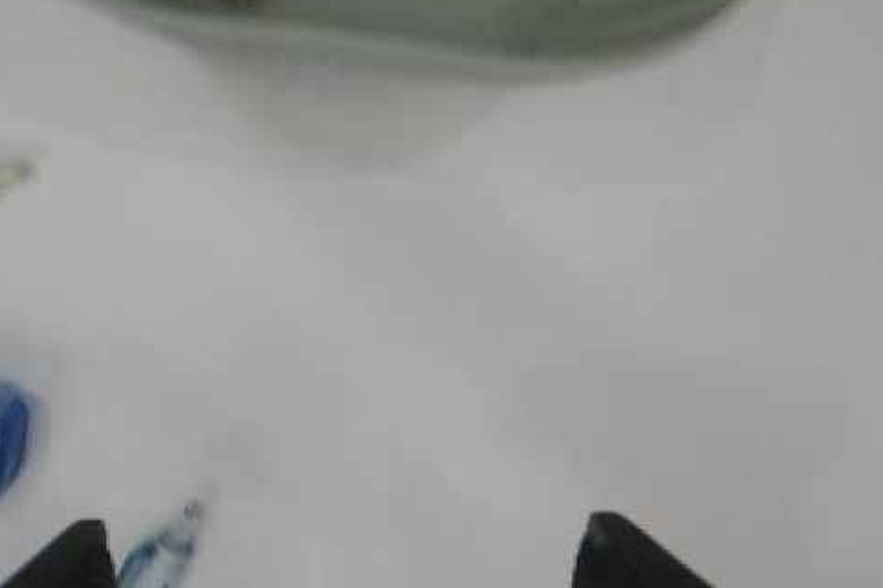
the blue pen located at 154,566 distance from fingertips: 5.9 in
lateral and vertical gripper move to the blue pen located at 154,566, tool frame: left by 2.0 in; down by 3.5 in
